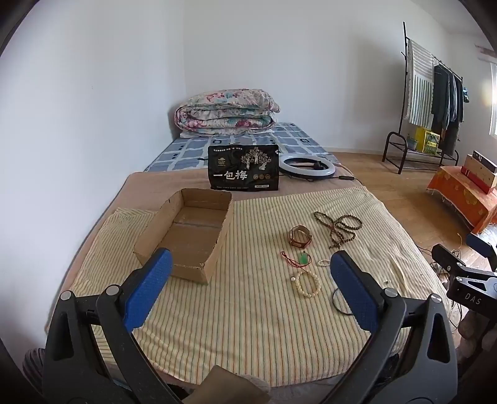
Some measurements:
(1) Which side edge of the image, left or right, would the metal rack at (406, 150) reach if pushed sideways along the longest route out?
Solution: left
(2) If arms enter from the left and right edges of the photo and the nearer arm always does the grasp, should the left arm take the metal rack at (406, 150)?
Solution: no
